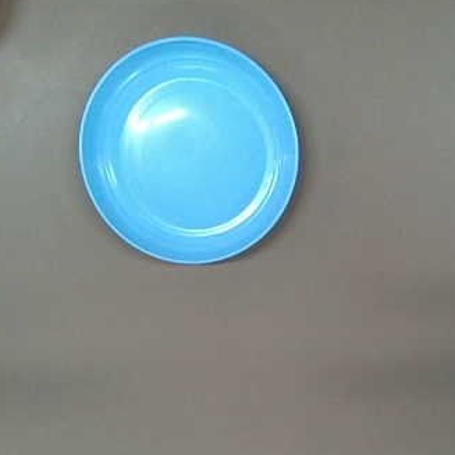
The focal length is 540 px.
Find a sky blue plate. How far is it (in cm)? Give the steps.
Location: (189, 149)
Endpoints: (189, 36), (189, 263)
Size in pixels = 263 - 36 = 227 px
Real size ≈ 20.0 cm
Depth = focal length × real size / size in pixels = 540 × 20.0 / 227 = 47.6 cm
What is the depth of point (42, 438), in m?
0.580
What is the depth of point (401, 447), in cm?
57.9
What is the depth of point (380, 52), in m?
0.484
